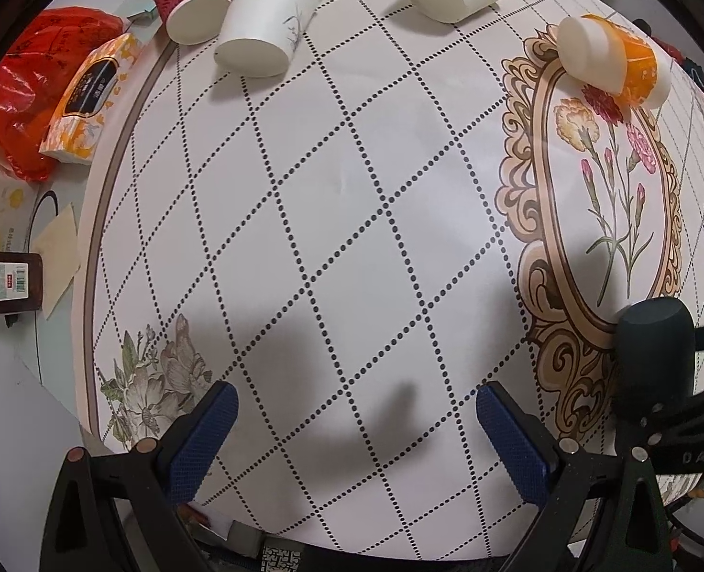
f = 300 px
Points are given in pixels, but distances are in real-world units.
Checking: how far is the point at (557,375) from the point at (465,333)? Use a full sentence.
distance from the point at (557,375) to the point at (465,333) is roughly 7.5 centimeters
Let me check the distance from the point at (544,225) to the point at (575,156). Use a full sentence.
From the point at (544,225) to the point at (575,156) it is 6.5 centimeters.
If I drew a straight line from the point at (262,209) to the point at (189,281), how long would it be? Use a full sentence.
The straight-line distance between the point at (262,209) and the point at (189,281) is 6.8 centimeters.
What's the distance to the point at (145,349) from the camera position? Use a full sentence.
The point at (145,349) lies at roughly 17.6 centimeters from the camera.
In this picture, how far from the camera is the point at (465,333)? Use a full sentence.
Seen from the camera, the point at (465,333) lies at a depth of 15.5 centimeters.
